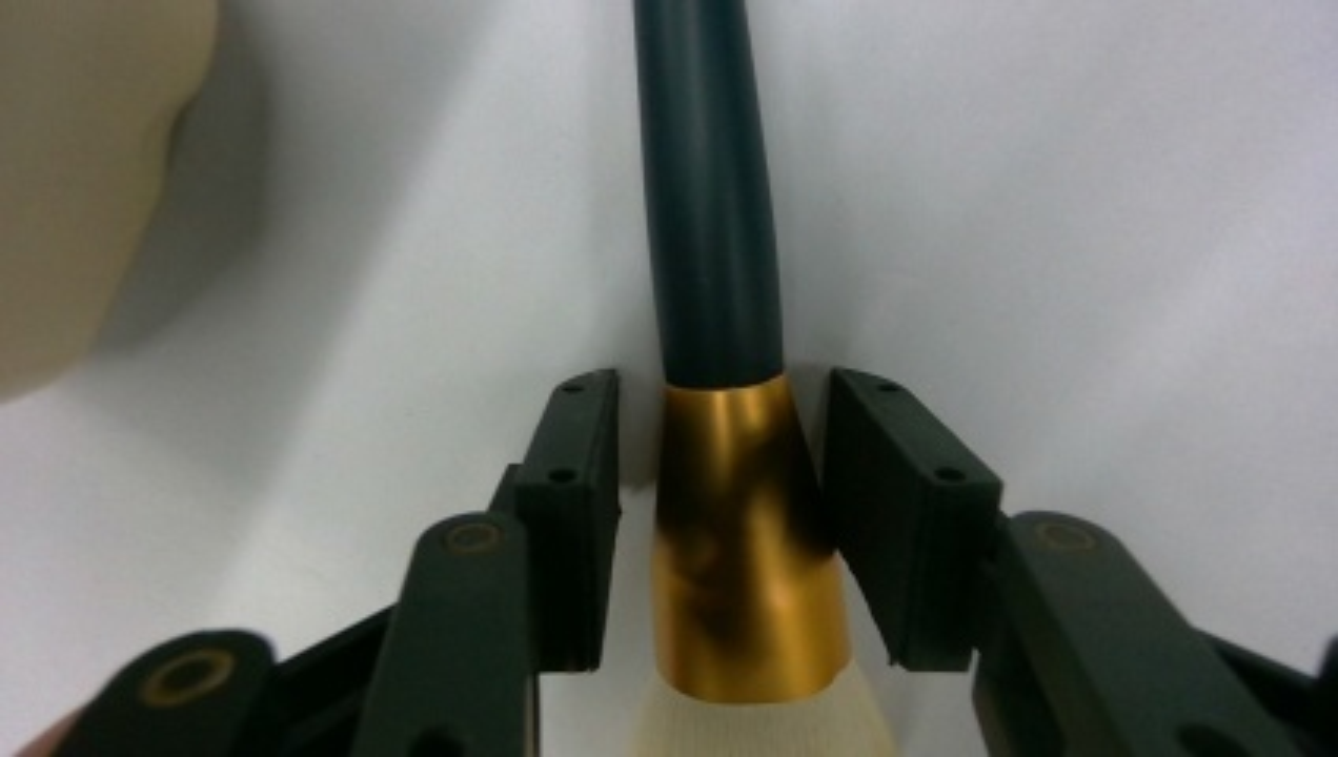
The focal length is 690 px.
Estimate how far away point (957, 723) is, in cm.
12.5
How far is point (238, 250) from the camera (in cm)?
10.5
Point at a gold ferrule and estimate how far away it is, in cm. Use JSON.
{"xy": [743, 534], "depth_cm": 8.2}
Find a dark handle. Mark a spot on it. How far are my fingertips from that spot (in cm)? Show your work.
Where the fingertips would meet: pixel (730, 417), depth ≈ 11.2 cm
Dark handle: pixel (708, 190), depth ≈ 7.8 cm
Ahead = object depth - fingertip depth = 7.8 - 11.2 = -3.4 cm
Right of the fingertips ≈ -0.6 cm
Down from the fingertips ≈ -2.8 cm
Straight-line distance = sqrt(ahead^2 + right^2 + down^2) = sqrt((-3.4)^2 + (-0.6)^2 + (-2.8)^2) = 4.4 cm
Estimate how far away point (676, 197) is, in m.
0.079
